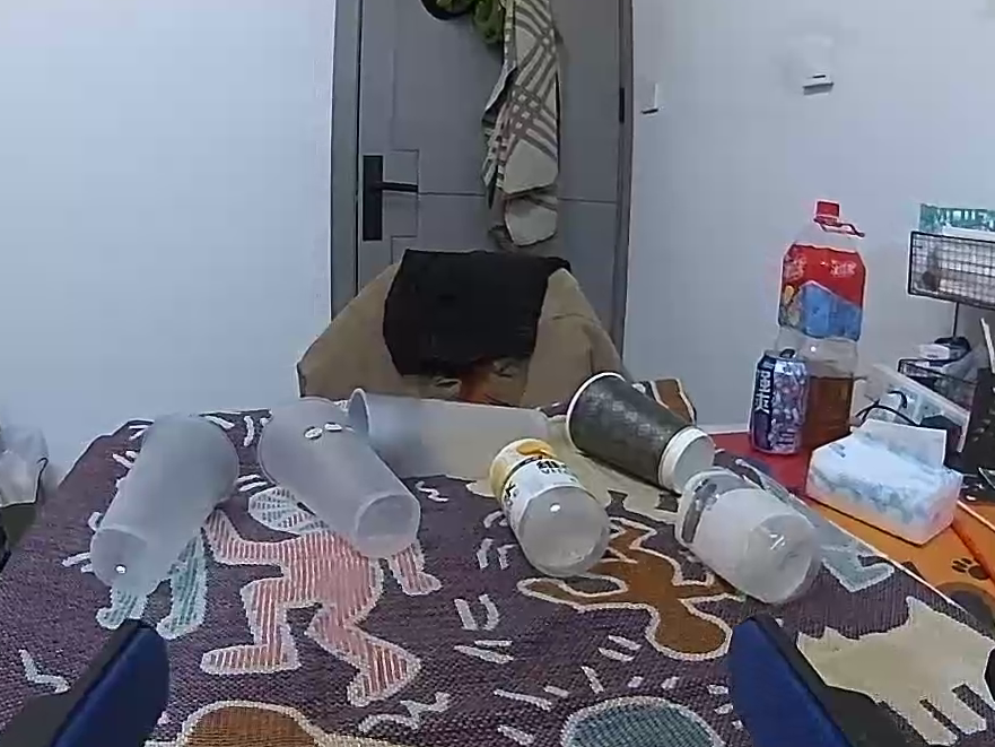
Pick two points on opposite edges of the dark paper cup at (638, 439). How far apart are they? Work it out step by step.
Actual span ≈ 8.0 cm
Opposite edges: (621, 474), (658, 400)
Span in pixels = √((658 − 621)² + (474 − 400)²) = 83 px
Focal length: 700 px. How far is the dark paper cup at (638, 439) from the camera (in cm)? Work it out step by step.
Depth = focal length × actual span ÷ span in pixels = 700 × 8.0 ÷ 83 = 67.5 cm
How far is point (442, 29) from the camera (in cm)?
176.0
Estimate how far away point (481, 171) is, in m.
1.912
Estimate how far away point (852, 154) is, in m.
1.120
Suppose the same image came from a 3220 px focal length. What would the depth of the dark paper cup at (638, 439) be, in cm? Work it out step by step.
Depth = focal length × actual span ÷ span in pixels = 3220 × 8.0 ÷ 83 = 310.4 cm
